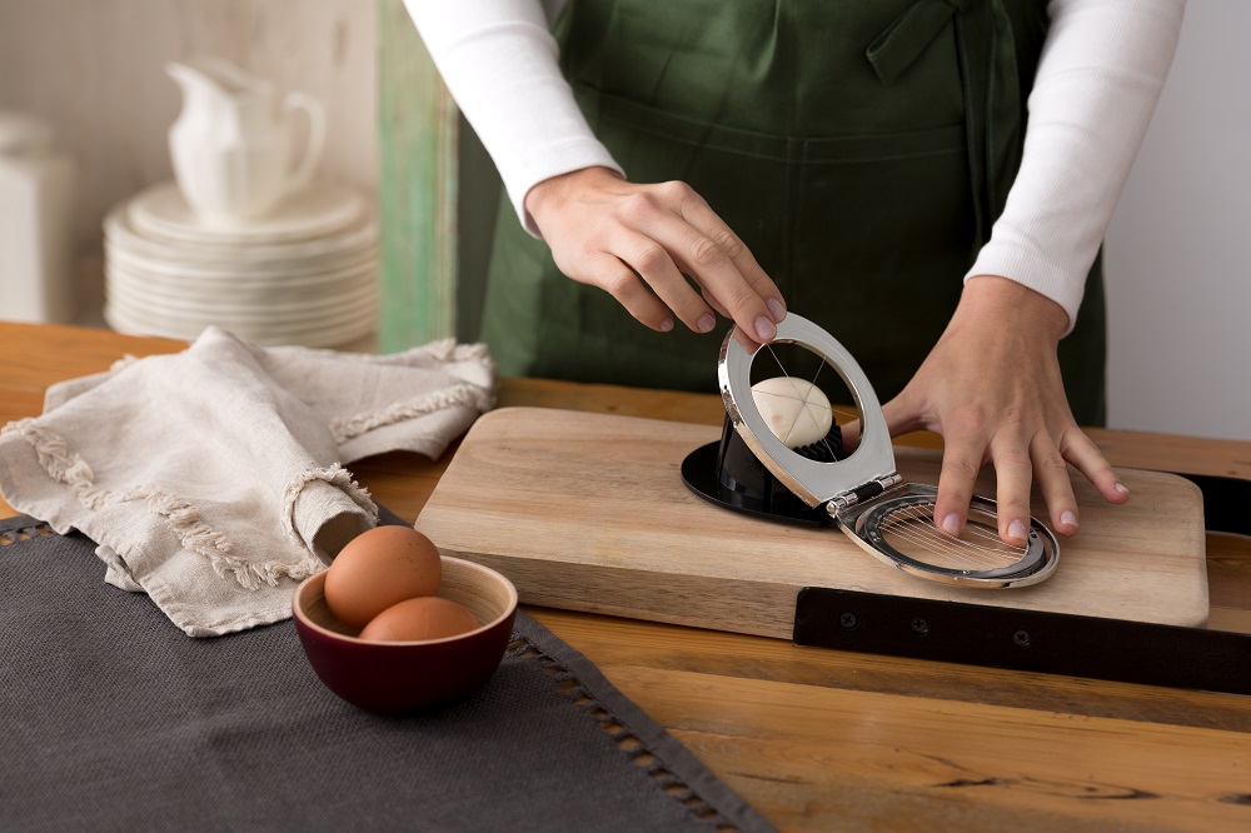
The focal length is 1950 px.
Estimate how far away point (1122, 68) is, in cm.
121.9
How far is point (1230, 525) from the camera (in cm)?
114.0
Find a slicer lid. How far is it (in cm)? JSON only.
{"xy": [785, 458], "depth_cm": 104.0}
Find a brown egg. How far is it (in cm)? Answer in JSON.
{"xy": [420, 620], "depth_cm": 88.5}
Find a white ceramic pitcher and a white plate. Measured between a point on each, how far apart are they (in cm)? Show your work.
White ceramic pitcher: at (239, 141), depth: about 215.4 cm
White plate: at (237, 253), depth: about 212.6 cm
Offset across the image: about 12.5 cm
Depth offset = 215.4 - 212.6 = 2.8 cm
Total distance = sqrt(offset across the image^2 + depth offset^2) = sqrt(12.5^2 + 2.8^2) = 12.8 cm
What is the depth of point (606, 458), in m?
1.12
